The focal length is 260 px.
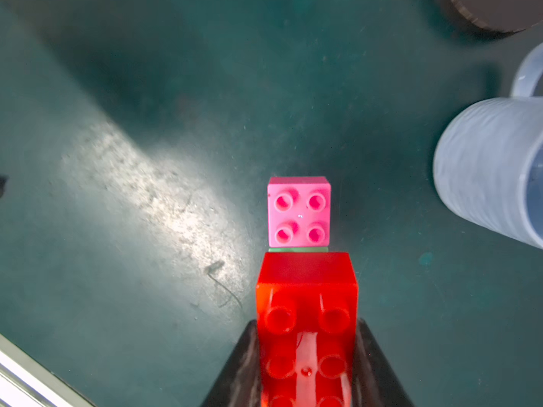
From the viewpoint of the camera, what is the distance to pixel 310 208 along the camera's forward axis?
0.306 feet

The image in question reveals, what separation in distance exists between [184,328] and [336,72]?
0.264 m

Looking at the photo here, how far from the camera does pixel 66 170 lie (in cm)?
23.6

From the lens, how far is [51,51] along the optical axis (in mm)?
215

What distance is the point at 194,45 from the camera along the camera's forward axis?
0.209 m

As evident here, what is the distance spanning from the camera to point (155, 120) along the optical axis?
0.223 meters

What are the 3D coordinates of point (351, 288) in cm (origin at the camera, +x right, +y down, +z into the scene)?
(2.4, 2.3, 7.4)

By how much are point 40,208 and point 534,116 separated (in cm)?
37.9

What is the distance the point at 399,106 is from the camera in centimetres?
21.2

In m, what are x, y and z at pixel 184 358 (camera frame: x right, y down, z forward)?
(-0.085, 0.144, 0.276)

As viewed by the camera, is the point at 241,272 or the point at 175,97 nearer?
the point at 175,97

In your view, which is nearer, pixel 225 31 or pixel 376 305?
pixel 225 31

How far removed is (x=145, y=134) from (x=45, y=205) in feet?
0.346

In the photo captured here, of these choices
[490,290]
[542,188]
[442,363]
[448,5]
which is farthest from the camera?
[442,363]

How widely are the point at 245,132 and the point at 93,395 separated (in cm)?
29.1

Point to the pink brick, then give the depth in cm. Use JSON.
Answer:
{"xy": [299, 211], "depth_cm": 9.6}

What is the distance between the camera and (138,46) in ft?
0.692

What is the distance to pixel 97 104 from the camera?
22.3 centimetres
